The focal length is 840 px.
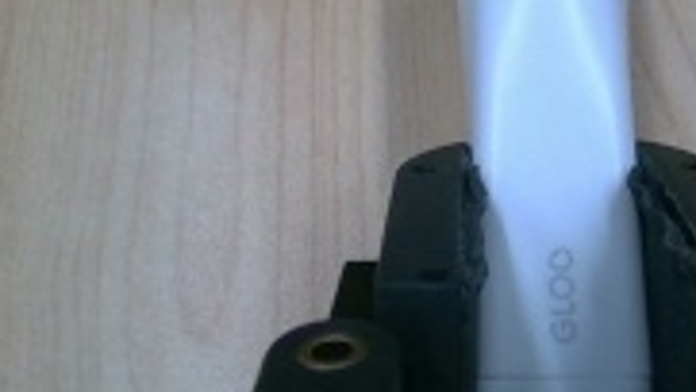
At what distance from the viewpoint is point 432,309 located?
0.067 meters

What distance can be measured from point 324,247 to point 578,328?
0.056 m

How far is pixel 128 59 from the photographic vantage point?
142 millimetres

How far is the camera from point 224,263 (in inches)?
4.99

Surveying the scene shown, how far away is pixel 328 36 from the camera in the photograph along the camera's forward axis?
0.139 metres

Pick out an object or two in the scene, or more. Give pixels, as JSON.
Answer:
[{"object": "white tube", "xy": [547, 136]}]

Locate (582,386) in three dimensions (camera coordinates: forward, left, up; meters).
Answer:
(0.074, -0.021, -0.017)

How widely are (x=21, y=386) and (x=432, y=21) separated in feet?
0.267

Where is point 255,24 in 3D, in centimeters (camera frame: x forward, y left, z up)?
(14.2, 1.5, 2.9)

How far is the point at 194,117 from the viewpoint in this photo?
0.448 ft

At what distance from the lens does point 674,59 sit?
12.9 centimetres

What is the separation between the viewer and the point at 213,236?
12.8cm

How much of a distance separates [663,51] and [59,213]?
0.097 metres

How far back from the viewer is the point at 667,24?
0.431 feet

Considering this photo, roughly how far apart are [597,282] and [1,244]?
0.093m
